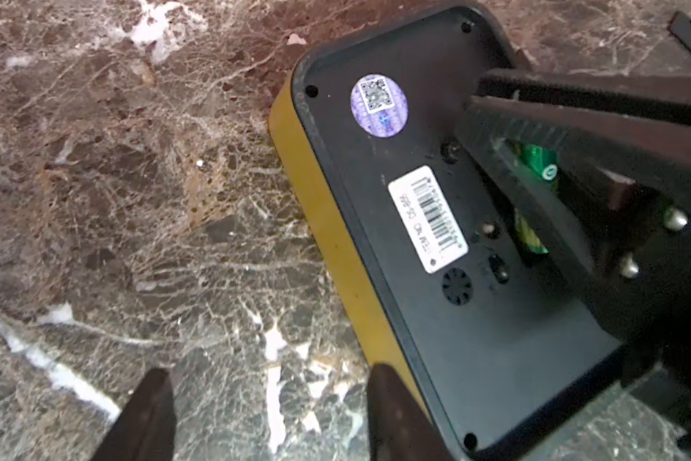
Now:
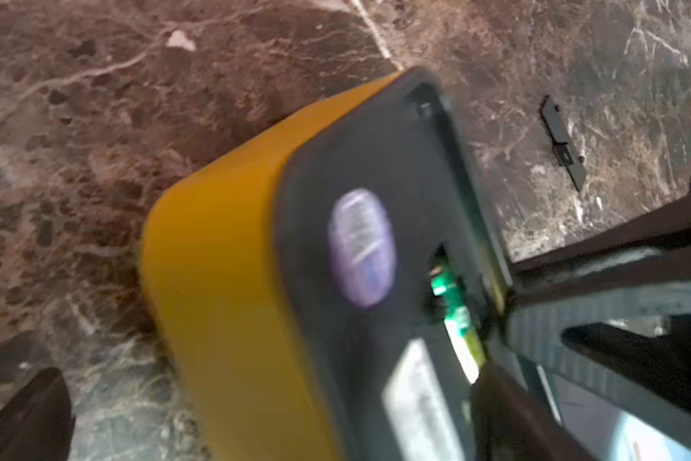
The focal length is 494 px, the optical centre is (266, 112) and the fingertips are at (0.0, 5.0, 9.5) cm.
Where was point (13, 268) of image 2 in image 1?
[218, 181]
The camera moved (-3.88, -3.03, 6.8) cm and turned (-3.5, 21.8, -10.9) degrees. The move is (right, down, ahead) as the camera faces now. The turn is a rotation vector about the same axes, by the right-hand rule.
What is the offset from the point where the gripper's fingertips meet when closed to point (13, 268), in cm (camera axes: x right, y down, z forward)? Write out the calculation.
Match in image 1: (218, 181)
Lens distortion: small
Without the rotation = (218, 181) rotated by (3.5, -21.8, 10.9) degrees = (1, 126)
Shift in y = 126 - 268 = -142 px
Pixels from centre = 126 - 112 = 14 px
Depth = (focal length * move down - pixels from centre * move ahead) / shift = (494 * (-3.03) - 14 * 6.8) / (-142) = (-1496.82 - 95.2) / (-142) = -1592.02 / (-142) = 11.2 cm
Right of the camera ≈ -5.7 cm
Down from the camera ≈ 3.3 cm
Offset = (right, down, depth) - fingertips = (-5.7, 3.3, 11.2) - (0.0, 5.0, 9.5) = (-5.7, -1.7, 1.7) cm
Would the fingertips close on that exact spot? no
